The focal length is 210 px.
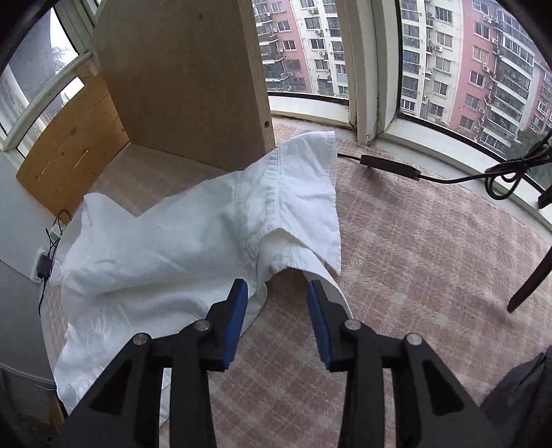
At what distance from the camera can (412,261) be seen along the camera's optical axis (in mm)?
149

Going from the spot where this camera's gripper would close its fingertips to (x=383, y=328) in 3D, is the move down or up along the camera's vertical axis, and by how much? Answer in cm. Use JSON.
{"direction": "down", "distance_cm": 3.6}

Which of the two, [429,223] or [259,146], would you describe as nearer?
[429,223]

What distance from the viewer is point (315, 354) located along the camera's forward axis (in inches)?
5.27

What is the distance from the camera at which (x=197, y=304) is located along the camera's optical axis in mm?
166

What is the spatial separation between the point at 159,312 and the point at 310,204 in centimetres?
17.2

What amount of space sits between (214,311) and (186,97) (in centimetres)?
23.6

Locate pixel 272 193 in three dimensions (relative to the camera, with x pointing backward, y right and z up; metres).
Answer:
(-0.159, -0.004, 0.027)

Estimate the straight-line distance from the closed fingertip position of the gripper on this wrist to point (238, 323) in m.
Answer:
0.046

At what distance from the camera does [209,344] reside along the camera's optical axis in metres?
0.069

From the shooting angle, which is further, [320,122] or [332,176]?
[320,122]

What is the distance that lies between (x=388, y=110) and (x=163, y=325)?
1.089 feet

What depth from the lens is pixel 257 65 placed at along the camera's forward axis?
13.9 cm

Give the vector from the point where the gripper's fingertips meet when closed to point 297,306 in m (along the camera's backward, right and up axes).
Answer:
(-0.028, 0.015, -0.023)

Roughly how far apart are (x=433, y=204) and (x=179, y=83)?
12.07 inches

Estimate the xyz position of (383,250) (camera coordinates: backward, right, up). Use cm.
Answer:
(-16.0, 8.8, -1.7)

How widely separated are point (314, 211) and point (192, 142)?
20.7 cm

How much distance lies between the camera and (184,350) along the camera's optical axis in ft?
0.201

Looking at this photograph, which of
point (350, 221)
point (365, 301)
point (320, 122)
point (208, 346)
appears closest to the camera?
point (208, 346)

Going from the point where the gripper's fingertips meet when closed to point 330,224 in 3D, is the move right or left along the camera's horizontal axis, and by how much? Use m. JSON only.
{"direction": "right", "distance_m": 0.041}

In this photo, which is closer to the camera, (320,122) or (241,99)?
(241,99)

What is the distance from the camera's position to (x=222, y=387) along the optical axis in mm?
132

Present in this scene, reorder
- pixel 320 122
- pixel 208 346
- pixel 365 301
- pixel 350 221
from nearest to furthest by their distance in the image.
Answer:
pixel 208 346, pixel 365 301, pixel 350 221, pixel 320 122

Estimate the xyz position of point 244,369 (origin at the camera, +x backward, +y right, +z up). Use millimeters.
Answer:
(-138, -25, -108)

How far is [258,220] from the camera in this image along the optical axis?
15.2cm

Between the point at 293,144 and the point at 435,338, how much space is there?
0.201 metres

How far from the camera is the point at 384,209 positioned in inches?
7.02
